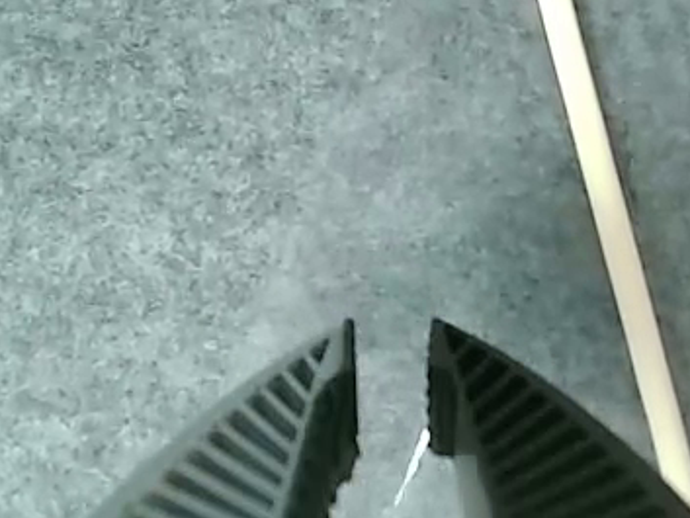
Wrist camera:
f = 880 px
how far away is the single wooden chopstick at (604, 186) from the camera in this shot
Answer in a sentence. From where the picture was taken, the single wooden chopstick at (604, 186) is about 0.150 meters away.
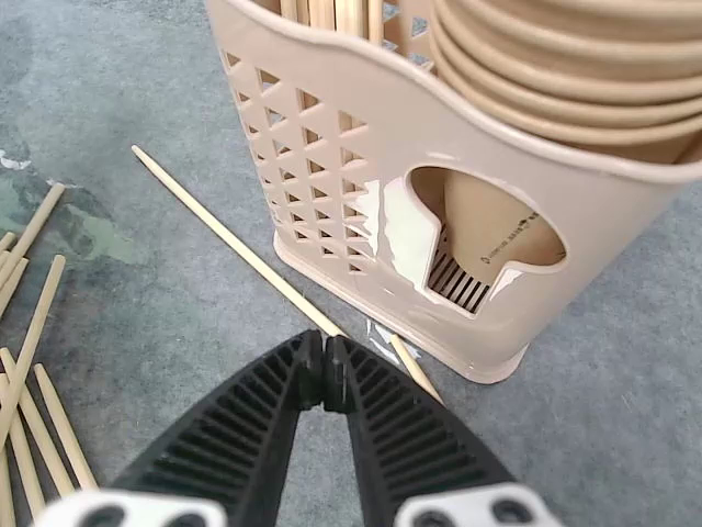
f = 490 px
how far away is the cups at (570, 65) from the camera in this shot
Answer in a sentence. From where the picture was taken, the cups at (570, 65) is about 0.097 meters away.
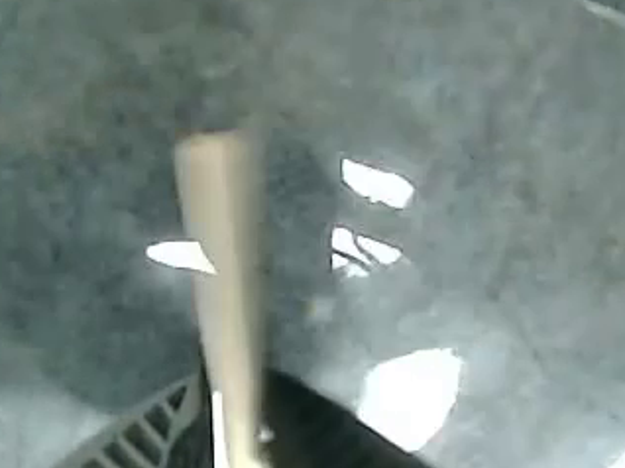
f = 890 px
how far away is the spot at (498, 427) from the camera in this shot
Answer in a sentence. From where the picture was taken, the spot at (498, 427) is about 0.119 meters away.
